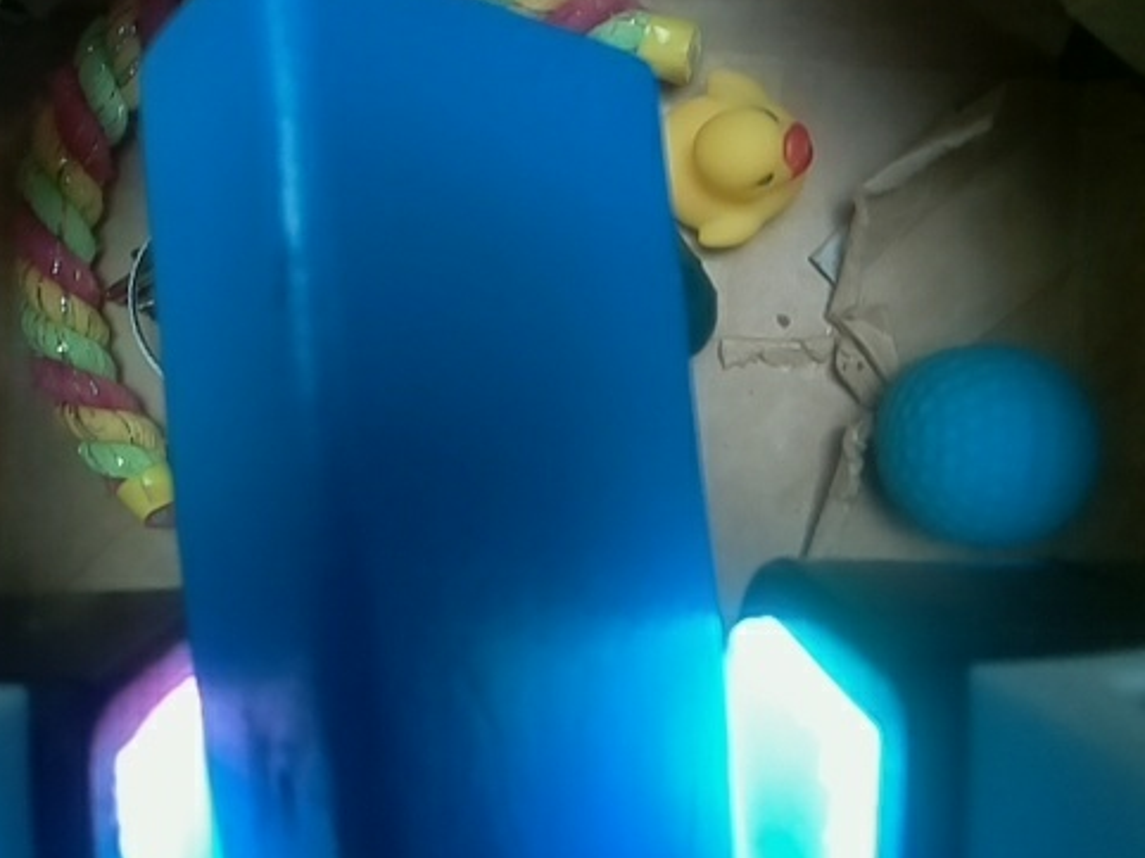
- What's the as-the-crow-flies distance from the yellow duck at x=739, y=153 to the blue ball at x=987, y=443, in centimetres?
- 7.1 cm.
- Edge to edge, how wide is the blue ball, in centimetres?
- 4.0 cm.
